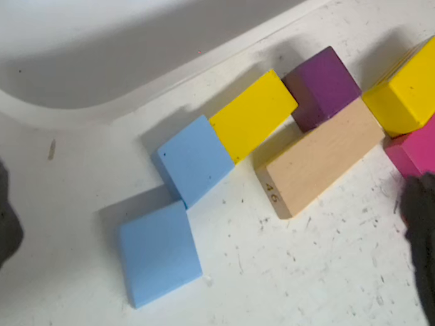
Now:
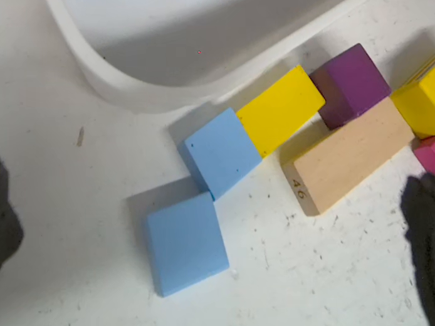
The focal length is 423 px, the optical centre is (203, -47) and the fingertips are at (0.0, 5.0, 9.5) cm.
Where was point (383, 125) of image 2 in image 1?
[355, 126]
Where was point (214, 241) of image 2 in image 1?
[187, 248]
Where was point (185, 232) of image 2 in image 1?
[158, 242]
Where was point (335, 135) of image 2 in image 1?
[307, 137]
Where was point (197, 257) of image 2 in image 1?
[170, 266]
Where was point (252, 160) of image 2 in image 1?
[225, 166]
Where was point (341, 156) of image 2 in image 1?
[313, 158]
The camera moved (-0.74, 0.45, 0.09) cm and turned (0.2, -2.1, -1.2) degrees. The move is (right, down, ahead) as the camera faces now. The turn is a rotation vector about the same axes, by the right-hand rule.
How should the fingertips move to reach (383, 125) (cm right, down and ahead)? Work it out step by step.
In image 1: (355, 126)
Lens distortion: small
With the camera's turn undone = (355, 126) rotated by (-0.2, 2.1, 1.2) degrees = (369, 134)
Shift in x = 369 - 383 = -14 px
Pixels from centre = 369 - 203 = 166 px
Depth = (focal length * move right - pixels from centre * move ahead) / shift = (423 * (-0.74) - 166 * 0.09) / (-14) = (-313.02 - 14.94) / (-14) = -327.96 / (-14) = 23.4 cm
Right of the camera ≈ 10.0 cm
Down from the camera ≈ 8.9 cm
Offset = (right, down, depth) - fingertips = (10.0, 8.9, 23.4) - (0.0, 5.0, 9.5) = (10.0, 3.9, 13.9) cm
Between the fingers? no
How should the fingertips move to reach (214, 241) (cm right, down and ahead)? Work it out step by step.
In image 1: (187, 248)
Lens distortion: small, but non-square pixels can throw off triangulation
Estimated depth ≈ 18.2 cm
Right of the camera ≈ 0.5 cm
Down from the camera ≈ 11.6 cm
Offset = (right, down, depth) - fingertips = (0.5, 11.6, 18.2) - (0.0, 5.0, 9.5) = (0.5, 6.6, 8.7) cm
Between the fingers? no
